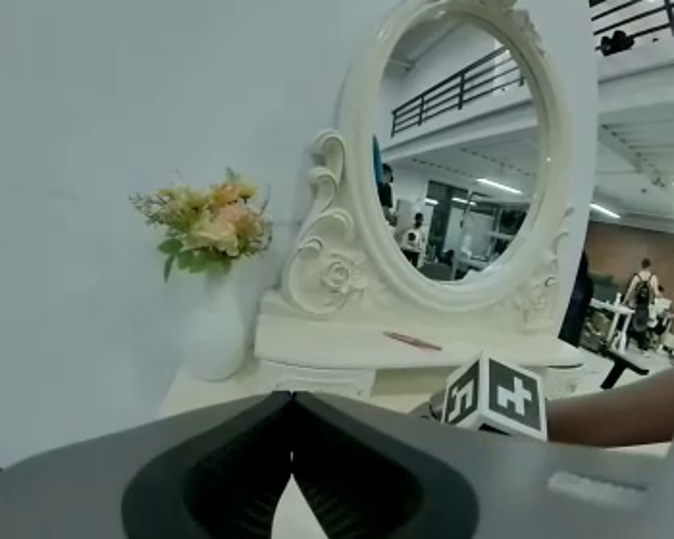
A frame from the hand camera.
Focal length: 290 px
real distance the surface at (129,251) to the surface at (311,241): 331 mm
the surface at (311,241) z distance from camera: 485 mm
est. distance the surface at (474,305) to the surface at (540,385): 392 mm
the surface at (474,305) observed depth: 594 mm
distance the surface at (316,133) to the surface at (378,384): 464 mm
